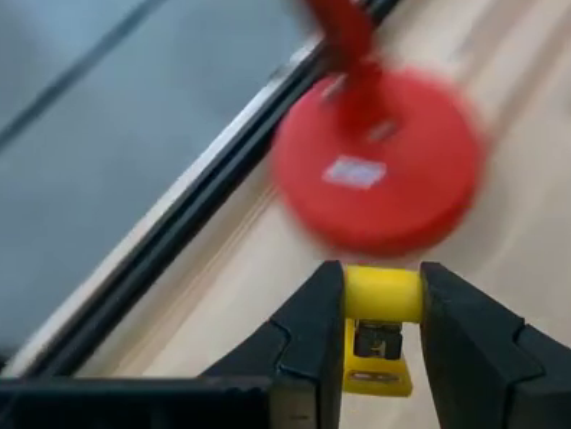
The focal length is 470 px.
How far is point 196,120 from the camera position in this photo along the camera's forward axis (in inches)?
59.13

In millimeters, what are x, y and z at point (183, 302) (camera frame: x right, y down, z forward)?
(-68, 60, 330)

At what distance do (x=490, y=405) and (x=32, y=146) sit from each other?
1.779 m

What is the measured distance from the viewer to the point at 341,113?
0.301 meters

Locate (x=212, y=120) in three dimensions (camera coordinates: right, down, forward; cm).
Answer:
(-22.2, -29.2, 148.8)

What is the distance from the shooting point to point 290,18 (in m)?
1.596

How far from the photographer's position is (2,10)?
1.944 metres

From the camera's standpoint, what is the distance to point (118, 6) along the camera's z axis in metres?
1.810

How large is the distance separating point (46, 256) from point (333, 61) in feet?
4.559

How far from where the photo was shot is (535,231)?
11.45 inches

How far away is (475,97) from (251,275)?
0.699ft

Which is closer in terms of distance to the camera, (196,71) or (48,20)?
(196,71)

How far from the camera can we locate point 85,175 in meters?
1.514

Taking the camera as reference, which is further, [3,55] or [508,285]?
[3,55]

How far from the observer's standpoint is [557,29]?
0.350 metres

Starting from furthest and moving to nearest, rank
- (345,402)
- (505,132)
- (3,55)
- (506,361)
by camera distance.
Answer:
1. (3,55)
2. (505,132)
3. (345,402)
4. (506,361)

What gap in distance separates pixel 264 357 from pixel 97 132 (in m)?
1.649
